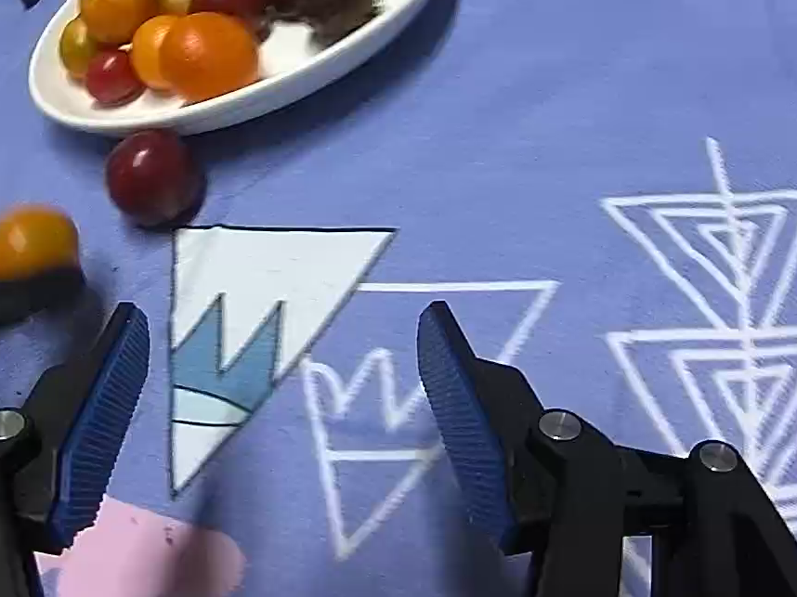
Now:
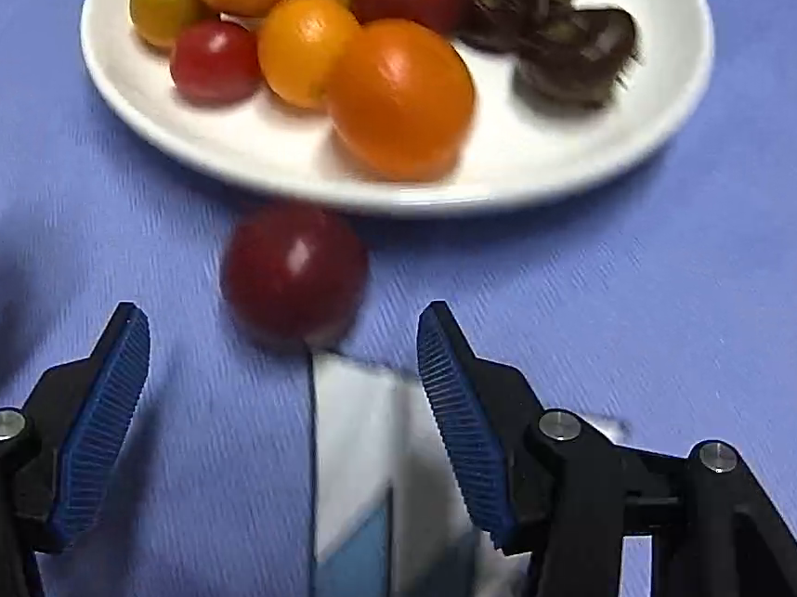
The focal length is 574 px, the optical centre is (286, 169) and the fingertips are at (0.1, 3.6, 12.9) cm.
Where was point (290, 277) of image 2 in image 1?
[135, 171]
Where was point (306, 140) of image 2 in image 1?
[173, 105]
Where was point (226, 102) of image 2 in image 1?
[126, 98]
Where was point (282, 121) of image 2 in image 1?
[160, 101]
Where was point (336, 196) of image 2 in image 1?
[165, 121]
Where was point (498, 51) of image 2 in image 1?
[307, 18]
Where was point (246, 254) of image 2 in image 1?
[115, 169]
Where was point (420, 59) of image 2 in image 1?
[208, 32]
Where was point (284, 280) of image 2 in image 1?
[132, 175]
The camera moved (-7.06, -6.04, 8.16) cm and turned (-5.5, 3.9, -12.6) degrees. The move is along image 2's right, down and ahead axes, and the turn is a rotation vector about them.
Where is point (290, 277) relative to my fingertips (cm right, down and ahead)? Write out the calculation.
In image 1: (135, 171)
Lens distortion: small
Corrected for the turn = (135, 171) rotated by (5.5, -3.9, 12.6) degrees = (101, 77)
Disparity in y = 77 − 277 = -200 px
Pixels from centre = 77 − 169 = -92 px
Depth = (focal length × move down − pixels from centre × move ahead) / disparity = (574 × (-6.04) − (-92) × 8.16) / (-200) = (-3466.96 − (-750.72)) / (-200) = -2716.24 / (-200) = 13.6 cm
Right of the camera = (x − centre x) × depth / focal length = (290 − 286) × 13.6 / 574 = 0.1 cm
Down from the camera = (y − centre y) × depth / focal length = (277 − 169) × 13.6 / 574 = 2.6 cm
Offset = (right, down, depth) − fingertips = (0.1, 2.6, 13.6) − (0.1, 3.6, 12.9) = (0.0, -1.0, 0.7) cm
Between the fingers? maybe
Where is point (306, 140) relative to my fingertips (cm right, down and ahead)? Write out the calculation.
In image 1: (173, 105)
Lens distortion: small
Corrected for the turn = (173, 105) rotated by (5.5, -3.9, 12.6) degrees = (153, 19)
Disparity in x = 153 − 306 = -153 px
Pixels from centre = 153 − 286 = -133 px
Depth = (focal length × move right − pixels from centre × move ahead) / disparity = (574 × (-7.06) − (-133) × 8.16) / (-153) = (-4052.44 − (-1085.28)) / (-153) = -2967.16 / (-153) = 19.4 cm
Right of the camera = (x − centre x) × depth / focal length = (306 − 286) × 19.4 / 574 = 0.7 cm
Down from the camera = (y − centre y) × depth / focal length = (140 − 169) × 19.4 / 574 = -1.0 cm
Offset = (right, down, depth) − fingertips = (0.7, -1.0, 19.4) − (0.1, 3.6, 12.9) = (0.6, -4.6, 6.5) cm
Between the fingers? no
